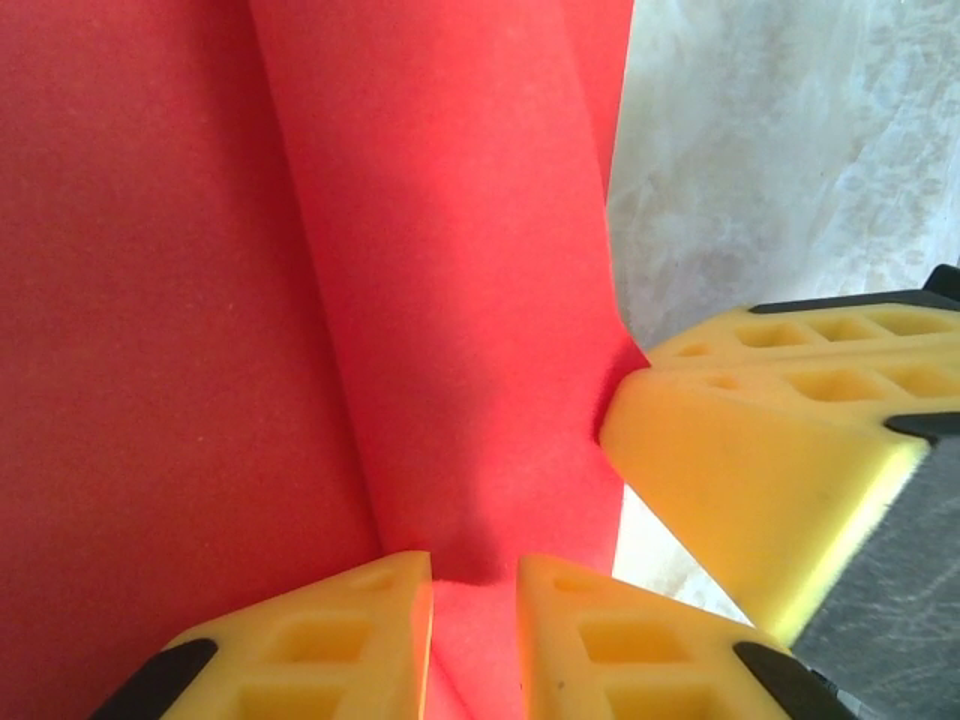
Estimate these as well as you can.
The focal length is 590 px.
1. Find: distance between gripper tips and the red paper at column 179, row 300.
~6.1 centimeters
